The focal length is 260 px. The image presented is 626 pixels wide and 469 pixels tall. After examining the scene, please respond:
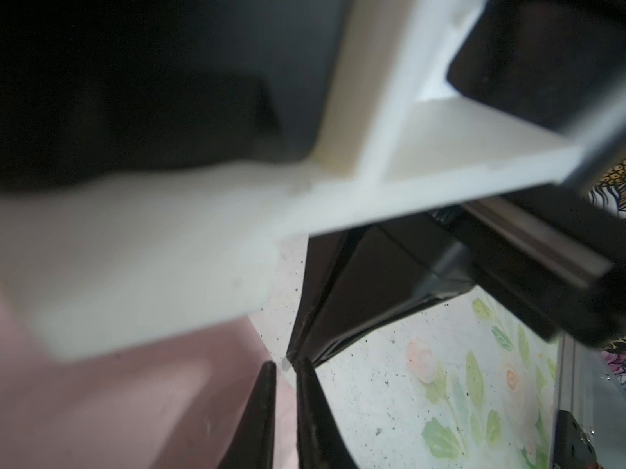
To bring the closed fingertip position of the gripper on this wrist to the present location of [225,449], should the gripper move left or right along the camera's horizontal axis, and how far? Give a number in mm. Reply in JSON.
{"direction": "left", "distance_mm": 22}

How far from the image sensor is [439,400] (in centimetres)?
27.6

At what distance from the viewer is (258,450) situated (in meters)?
0.06

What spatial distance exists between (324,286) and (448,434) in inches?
10.51

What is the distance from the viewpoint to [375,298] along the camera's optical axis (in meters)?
0.08

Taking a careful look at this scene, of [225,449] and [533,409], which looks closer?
[225,449]

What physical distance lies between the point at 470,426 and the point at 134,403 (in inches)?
12.80

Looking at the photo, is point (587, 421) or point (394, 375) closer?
point (394, 375)

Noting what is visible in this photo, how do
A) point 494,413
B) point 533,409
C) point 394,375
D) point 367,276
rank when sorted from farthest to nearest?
point 533,409
point 494,413
point 394,375
point 367,276

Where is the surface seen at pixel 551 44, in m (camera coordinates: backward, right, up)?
(-0.062, 0.052, 0.039)

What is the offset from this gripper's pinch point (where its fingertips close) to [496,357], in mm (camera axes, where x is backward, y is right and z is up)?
(-260, 235, -94)

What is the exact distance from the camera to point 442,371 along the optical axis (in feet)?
0.95

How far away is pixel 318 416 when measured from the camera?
0.07 m

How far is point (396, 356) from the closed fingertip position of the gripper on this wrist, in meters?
0.20

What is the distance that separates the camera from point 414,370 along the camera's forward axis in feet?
0.88

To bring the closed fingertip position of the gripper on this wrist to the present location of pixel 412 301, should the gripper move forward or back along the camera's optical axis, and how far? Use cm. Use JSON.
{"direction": "back", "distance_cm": 2.4}

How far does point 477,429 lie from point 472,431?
10 millimetres

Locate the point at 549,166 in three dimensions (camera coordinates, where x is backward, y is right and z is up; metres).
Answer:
(-0.051, 0.042, 0.012)

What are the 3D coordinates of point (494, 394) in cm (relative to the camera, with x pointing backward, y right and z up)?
(-33.0, 20.5, -17.0)

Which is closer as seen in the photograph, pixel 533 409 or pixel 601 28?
pixel 601 28

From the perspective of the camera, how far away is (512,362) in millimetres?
370

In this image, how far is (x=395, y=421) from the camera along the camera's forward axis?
0.24 m

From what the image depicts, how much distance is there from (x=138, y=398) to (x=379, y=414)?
0.670 ft

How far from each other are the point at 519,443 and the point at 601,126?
1.289ft

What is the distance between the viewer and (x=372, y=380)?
0.775 feet

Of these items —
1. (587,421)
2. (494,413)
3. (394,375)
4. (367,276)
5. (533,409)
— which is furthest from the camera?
(587,421)

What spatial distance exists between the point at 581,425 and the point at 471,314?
0.24 metres
